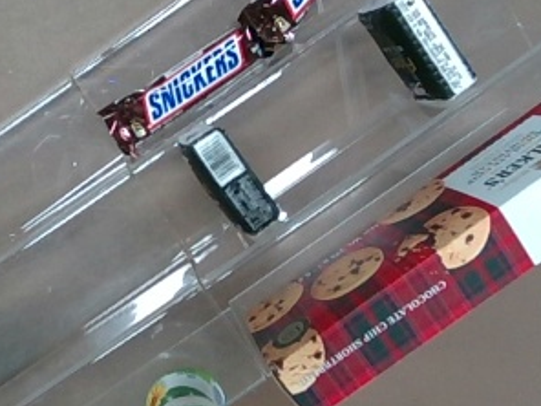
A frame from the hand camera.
Along the camera's viewing axis, the spot at pixel 454,262 is 15.1 inches out.
As far as I can tell, the spot at pixel 229,258 is 22.9 inches from the camera.
Measured in 3D, the distance from the spot at pixel 24,405 to the spot at pixel 293,61 is 13.4 inches.
From the lens, the spot at pixel 293,61 is about 22.6 inches away.
The spot at pixel 156,145 lies at a distance from the spot at pixel 238,68 of about 3.2 inches.
Between the spot at pixel 454,262 and the spot at pixel 229,258, the distance is 9.2 inches.
